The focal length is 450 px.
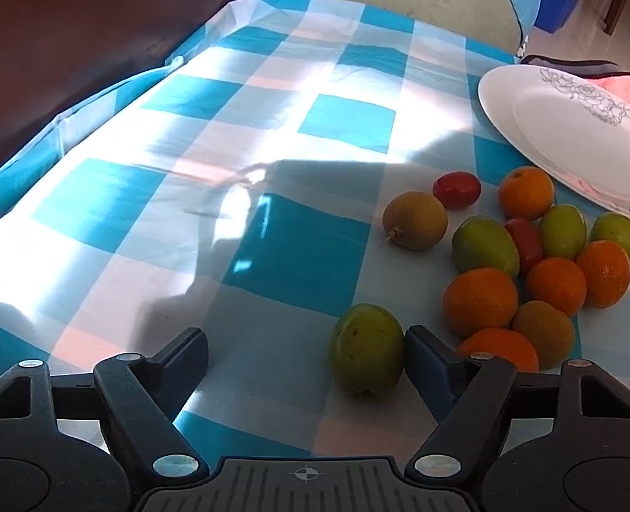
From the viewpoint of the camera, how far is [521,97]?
322 mm

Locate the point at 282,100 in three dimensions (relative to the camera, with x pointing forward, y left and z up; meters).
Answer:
(0.289, 0.022, 0.104)

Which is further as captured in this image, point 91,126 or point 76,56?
point 91,126

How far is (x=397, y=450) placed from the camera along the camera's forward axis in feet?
0.491

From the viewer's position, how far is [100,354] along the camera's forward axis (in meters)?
0.161

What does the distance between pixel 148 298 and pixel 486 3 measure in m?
0.429

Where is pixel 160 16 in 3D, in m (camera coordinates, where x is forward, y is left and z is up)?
(0.293, 0.119, 0.182)

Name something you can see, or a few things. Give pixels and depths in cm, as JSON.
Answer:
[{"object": "dark wooden headboard", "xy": [26, 12], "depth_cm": 16.7}, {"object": "white plate", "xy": [583, 138], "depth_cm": 30.2}, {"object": "green fruit", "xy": [365, 350], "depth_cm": 15.1}]

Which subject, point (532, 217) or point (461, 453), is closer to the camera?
point (461, 453)

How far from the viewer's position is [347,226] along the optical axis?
216 millimetres

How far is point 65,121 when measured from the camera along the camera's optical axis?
228mm

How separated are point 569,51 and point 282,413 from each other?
5.834 feet

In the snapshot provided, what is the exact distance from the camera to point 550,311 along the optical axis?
16.5cm

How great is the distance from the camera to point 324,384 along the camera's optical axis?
0.164 m

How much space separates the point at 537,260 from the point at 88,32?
28.3cm

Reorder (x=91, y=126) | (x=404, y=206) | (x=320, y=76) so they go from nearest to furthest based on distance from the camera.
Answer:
(x=404, y=206) → (x=91, y=126) → (x=320, y=76)

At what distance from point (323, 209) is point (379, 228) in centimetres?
2.9

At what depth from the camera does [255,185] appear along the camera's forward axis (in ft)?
0.751
